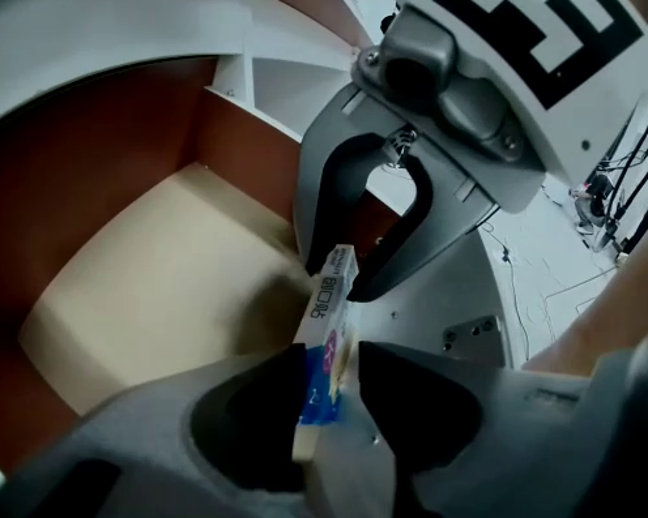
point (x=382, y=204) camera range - 189 mm
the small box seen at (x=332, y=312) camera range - 114 mm
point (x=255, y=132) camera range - 169 mm
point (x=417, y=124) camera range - 89 mm
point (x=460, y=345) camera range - 92 mm
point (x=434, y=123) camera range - 84 mm
